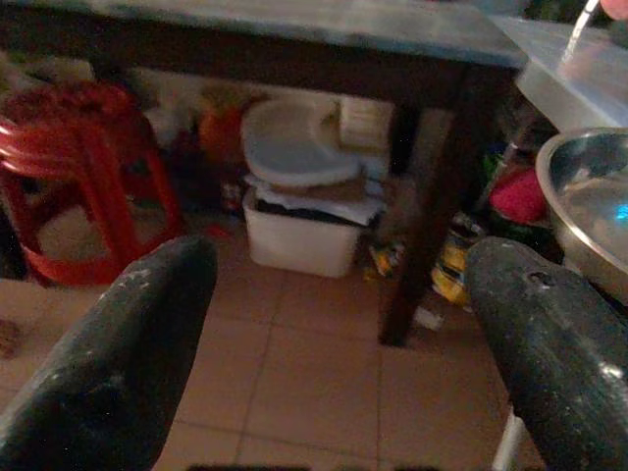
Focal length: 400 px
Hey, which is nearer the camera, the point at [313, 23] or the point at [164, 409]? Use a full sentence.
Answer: In the depth comparison of the point at [313, 23] and the point at [164, 409], the closer one is the point at [164, 409].
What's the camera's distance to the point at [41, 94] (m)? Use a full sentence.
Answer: Seen from the camera, the point at [41, 94] lies at a depth of 0.832 metres.
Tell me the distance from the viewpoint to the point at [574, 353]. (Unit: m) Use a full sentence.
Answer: From the viewpoint of this photo, the point at [574, 353] is 0.063 metres away.
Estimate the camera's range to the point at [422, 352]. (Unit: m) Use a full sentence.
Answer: In camera coordinates, the point at [422, 352] has a depth of 0.949 metres.
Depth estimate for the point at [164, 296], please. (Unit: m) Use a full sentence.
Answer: Measured from the camera, the point at [164, 296] is 0.071 metres away.
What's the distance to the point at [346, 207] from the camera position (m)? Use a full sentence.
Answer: In this image, the depth of the point at [346, 207] is roughly 0.928 metres.
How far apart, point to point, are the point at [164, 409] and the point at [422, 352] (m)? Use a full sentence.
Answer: The actual distance between the point at [164, 409] and the point at [422, 352] is close to 0.954 metres.
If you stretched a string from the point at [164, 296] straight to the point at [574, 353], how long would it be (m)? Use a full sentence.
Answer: Between the point at [164, 296] and the point at [574, 353], the distance is 0.069 metres.
